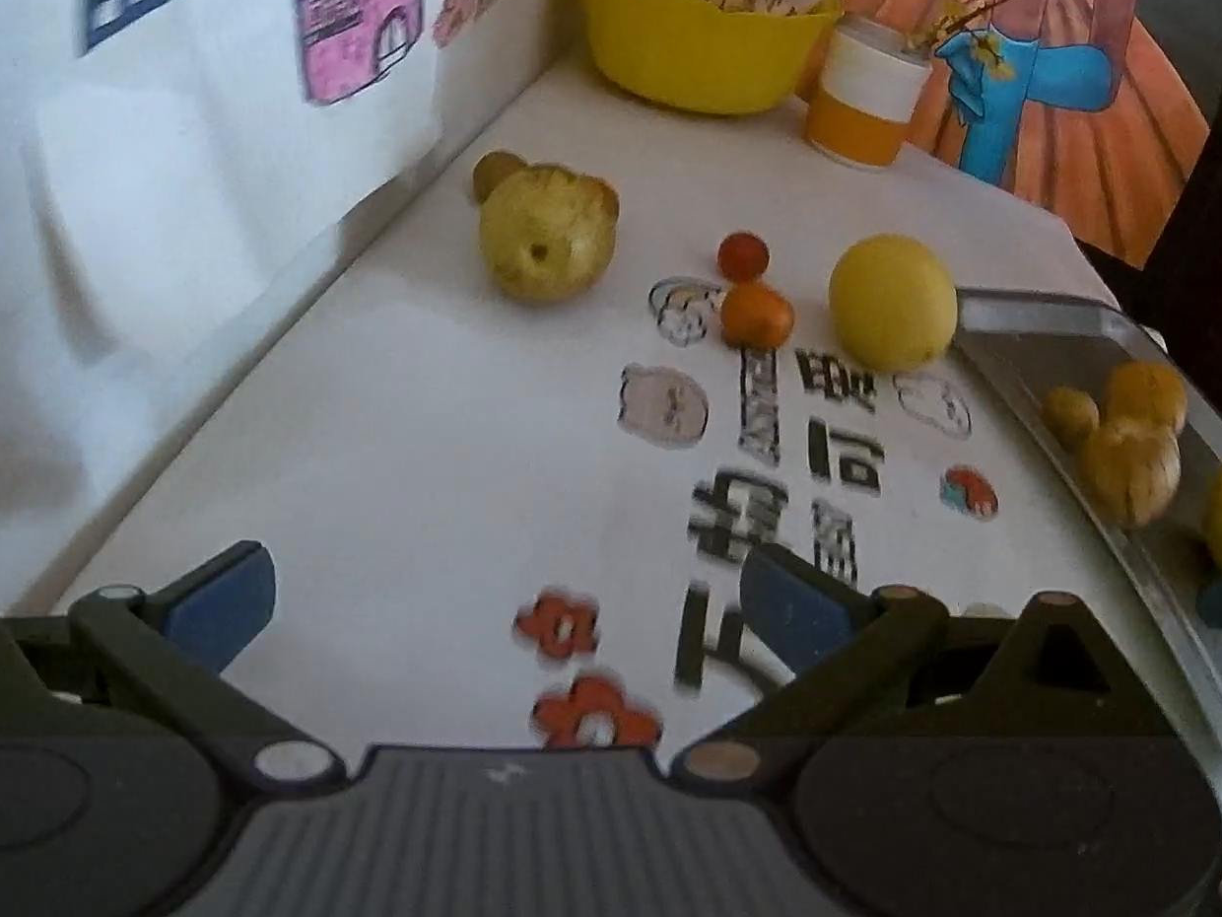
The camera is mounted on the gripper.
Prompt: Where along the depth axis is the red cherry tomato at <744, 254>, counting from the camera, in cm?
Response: About 31.9 cm

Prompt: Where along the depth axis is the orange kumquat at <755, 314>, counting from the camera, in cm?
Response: About 27.3 cm

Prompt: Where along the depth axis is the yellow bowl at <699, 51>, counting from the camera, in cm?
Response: About 44.1 cm

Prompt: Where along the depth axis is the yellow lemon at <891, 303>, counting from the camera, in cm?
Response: About 26.4 cm

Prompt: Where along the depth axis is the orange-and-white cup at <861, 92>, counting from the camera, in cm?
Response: About 45.9 cm

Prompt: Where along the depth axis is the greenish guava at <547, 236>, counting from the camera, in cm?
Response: About 25.3 cm

